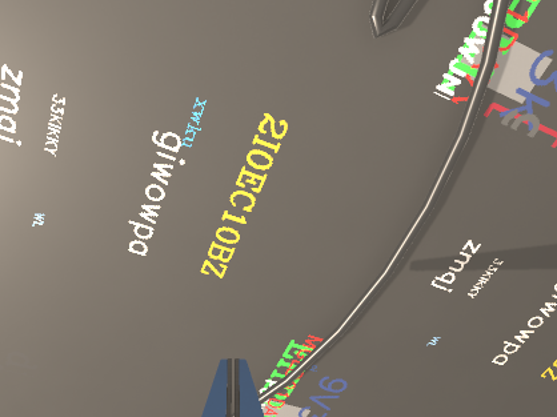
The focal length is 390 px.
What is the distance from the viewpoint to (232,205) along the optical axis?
14.3cm

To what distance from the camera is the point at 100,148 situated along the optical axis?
0.129 meters

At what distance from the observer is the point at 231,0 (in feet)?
0.383

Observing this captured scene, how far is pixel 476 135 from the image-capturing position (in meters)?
0.142

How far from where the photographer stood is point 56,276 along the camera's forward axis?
147 mm

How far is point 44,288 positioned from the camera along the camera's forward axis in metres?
0.148

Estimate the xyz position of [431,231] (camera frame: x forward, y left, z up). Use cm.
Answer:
(15.6, -5.8, -1.0)

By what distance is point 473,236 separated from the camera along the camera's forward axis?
159mm

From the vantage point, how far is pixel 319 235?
152 mm

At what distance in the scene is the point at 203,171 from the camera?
136 millimetres
